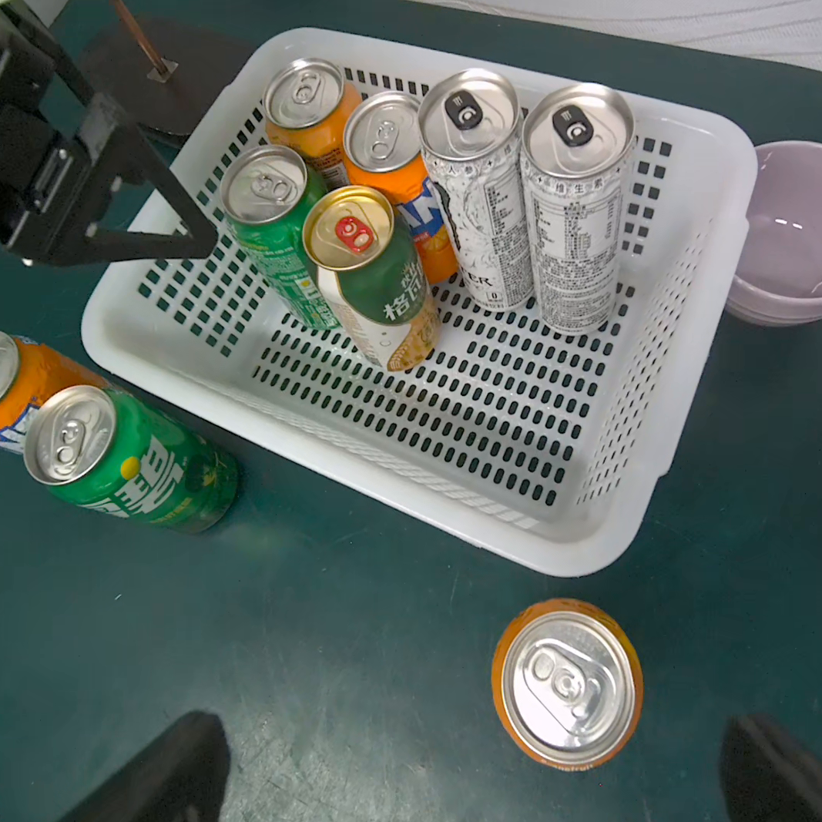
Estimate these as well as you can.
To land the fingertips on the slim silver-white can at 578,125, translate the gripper 0.055 m to the right, 0.107 m up and 0.232 m forward.
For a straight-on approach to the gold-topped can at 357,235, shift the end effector 0.061 m to the left and 0.059 m up.
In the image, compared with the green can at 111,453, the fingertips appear lower.
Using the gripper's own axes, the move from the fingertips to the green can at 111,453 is 0.194 m to the left, 0.039 m down and 0.189 m forward.
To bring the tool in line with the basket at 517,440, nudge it right.
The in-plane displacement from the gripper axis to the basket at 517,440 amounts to 0.037 m to the right and 0.071 m down.
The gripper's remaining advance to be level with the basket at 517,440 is 0.272 m.
